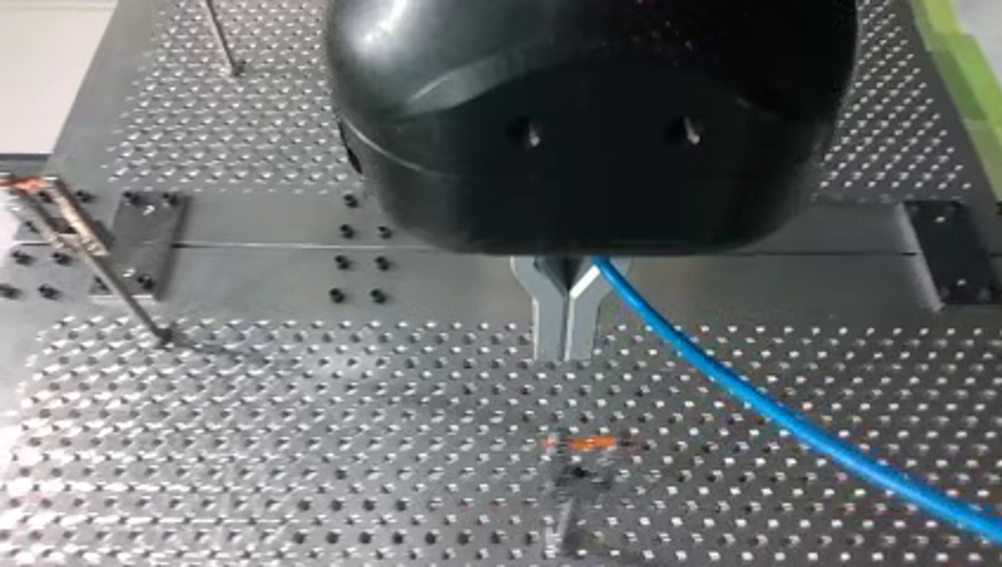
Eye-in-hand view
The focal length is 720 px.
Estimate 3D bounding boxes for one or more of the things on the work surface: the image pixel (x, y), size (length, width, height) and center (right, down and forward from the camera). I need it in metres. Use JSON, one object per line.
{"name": "metal rod stand", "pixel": [580, 468], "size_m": [0.079, 0.046, 0.068], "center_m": [0.050, 0.116, 0.426]}

